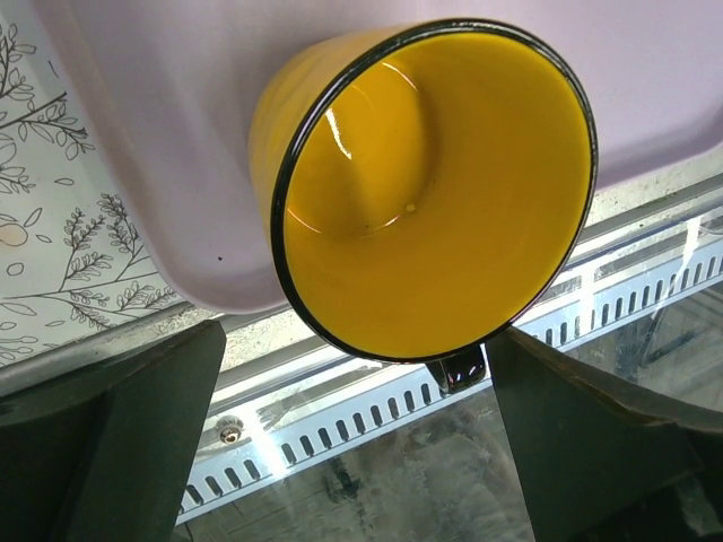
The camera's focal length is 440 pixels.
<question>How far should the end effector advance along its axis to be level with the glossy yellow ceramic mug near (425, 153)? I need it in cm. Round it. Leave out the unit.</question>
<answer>7</answer>
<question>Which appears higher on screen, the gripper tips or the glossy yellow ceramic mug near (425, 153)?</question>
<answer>the glossy yellow ceramic mug near (425, 153)</answer>
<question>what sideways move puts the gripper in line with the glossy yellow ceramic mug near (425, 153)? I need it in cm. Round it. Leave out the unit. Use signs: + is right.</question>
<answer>3</answer>
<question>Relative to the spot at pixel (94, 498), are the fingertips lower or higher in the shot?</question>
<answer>higher</answer>
